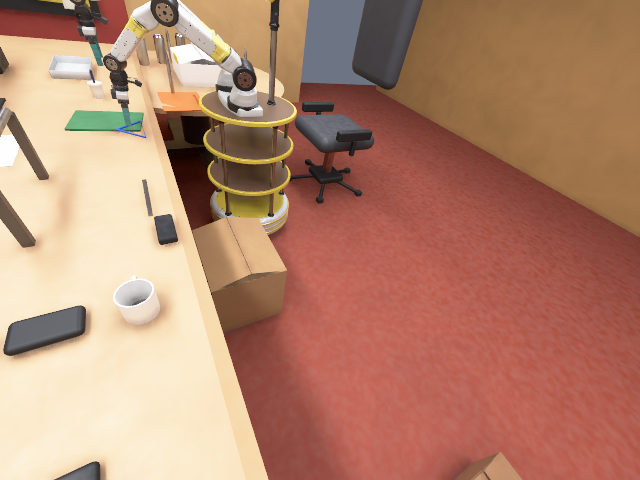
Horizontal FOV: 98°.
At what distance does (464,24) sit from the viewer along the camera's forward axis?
4281 millimetres

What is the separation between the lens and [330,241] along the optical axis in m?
2.26

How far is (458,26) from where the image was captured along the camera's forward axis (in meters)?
4.36

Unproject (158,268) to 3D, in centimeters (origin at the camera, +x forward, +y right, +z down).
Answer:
(89.2, -51.6, 9.1)

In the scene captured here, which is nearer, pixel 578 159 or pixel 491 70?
pixel 578 159

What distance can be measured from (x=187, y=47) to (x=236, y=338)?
97.53 inches

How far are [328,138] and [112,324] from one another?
1971mm

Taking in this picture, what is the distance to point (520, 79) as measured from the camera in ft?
12.50

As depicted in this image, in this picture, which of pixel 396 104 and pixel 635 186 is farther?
pixel 396 104

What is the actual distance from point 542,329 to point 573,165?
2.76 meters

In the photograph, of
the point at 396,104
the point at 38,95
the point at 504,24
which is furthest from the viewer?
the point at 396,104

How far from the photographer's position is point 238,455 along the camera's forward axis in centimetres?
58.4

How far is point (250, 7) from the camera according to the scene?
354.1cm

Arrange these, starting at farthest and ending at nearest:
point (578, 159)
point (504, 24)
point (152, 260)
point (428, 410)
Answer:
1. point (504, 24)
2. point (578, 159)
3. point (428, 410)
4. point (152, 260)

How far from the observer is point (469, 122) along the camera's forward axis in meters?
4.54

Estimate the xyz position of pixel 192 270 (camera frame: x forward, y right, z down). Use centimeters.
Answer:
(90.8, -41.5, 9.9)

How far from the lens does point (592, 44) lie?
3.15 m

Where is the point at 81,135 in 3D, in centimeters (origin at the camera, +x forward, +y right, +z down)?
(139.6, -119.3, -52.3)

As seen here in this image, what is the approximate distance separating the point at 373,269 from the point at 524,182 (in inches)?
119.75

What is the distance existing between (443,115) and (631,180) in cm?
269.2

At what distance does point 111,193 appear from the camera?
111.7 centimetres

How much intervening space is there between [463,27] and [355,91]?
2088 mm

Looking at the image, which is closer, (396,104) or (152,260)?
(152,260)
